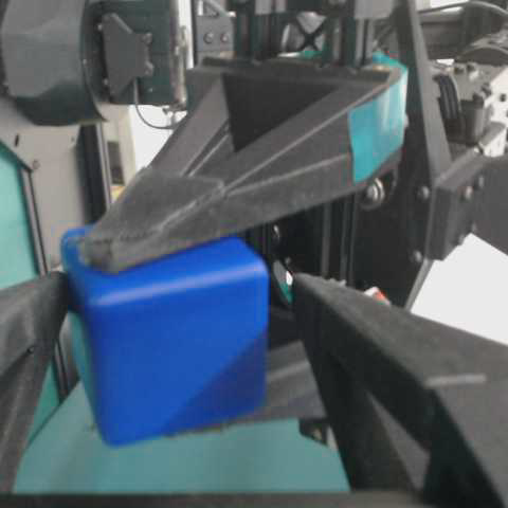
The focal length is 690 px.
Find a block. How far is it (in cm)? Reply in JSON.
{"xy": [173, 349], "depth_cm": 14.7}
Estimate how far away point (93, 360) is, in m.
0.143
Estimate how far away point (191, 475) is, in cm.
64.1
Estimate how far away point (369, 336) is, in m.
0.111
